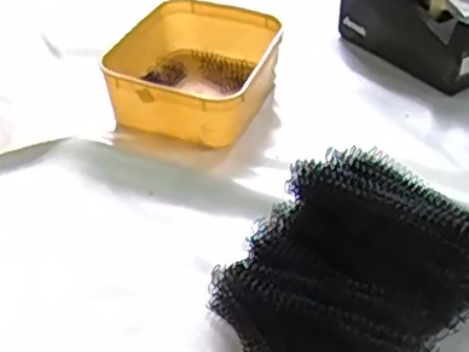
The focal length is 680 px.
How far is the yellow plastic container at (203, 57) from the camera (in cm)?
76.3
